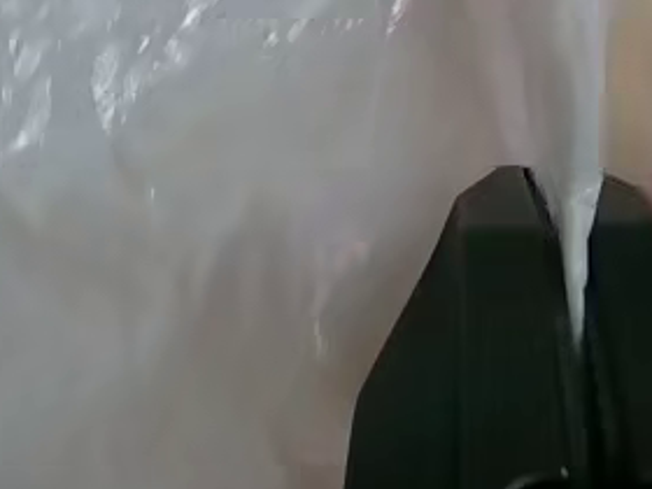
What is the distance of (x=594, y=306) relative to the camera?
6.8 cm

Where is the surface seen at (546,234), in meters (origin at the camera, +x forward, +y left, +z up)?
(0.073, -0.018, 0.001)

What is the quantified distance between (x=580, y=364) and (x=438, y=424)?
0.013 metres

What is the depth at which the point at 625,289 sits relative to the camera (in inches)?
2.63

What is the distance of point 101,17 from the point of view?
0.374 ft

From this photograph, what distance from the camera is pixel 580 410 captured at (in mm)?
64

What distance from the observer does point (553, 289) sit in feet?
0.227

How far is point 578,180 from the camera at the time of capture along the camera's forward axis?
72 millimetres

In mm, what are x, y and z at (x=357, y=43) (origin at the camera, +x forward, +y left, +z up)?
(112, -4, 25)

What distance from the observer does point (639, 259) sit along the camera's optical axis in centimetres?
6.6

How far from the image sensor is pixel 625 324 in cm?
6.6

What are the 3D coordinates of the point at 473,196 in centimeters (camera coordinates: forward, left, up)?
(7.5, -1.2, 0.4)

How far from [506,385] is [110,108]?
6.6 cm

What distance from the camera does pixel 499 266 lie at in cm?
6.9
